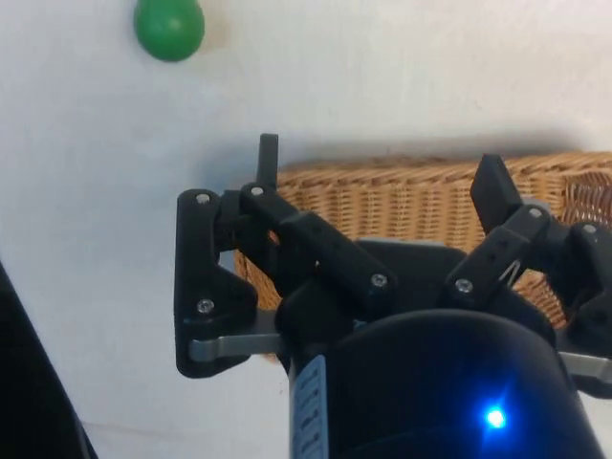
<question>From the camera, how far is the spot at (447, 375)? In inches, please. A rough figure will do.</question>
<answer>4 inches</answer>
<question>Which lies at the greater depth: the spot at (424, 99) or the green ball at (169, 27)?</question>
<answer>the spot at (424, 99)</answer>
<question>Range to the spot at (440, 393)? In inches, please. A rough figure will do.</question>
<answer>4 inches</answer>
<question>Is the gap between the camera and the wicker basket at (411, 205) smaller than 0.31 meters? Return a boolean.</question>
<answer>false</answer>
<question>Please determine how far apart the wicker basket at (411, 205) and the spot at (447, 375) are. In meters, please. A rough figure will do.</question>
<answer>0.37 meters</answer>
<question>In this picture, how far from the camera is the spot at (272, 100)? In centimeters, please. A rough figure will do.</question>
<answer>42 centimeters</answer>
